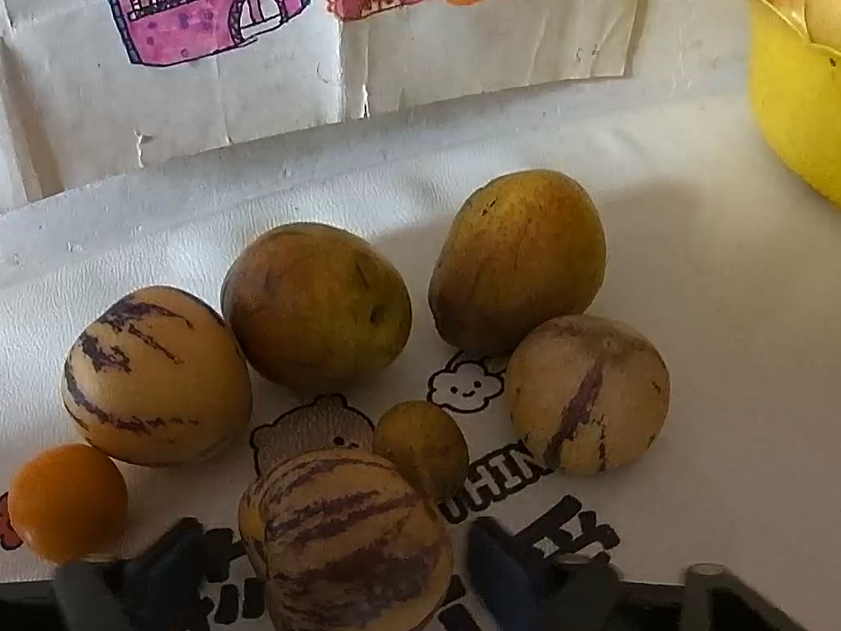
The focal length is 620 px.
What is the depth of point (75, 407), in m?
0.161
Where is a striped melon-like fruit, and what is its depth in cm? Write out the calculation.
Location: (348, 551)
Edge pixels: (265, 581), (441, 518)
Span in pixels = √((441 − 265)² + (581 − 518)²) = 187 px
Physical span ≈ 3.7 cm
Distance = focal length × physical span / span in pixels = 620 × 3.7 / 187 = 12.3 cm
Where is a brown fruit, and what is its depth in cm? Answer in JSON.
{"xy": [586, 383], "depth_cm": 15.4}
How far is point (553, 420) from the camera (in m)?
0.159
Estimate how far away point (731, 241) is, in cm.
24.3
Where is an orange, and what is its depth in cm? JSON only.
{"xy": [63, 499], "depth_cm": 15.3}
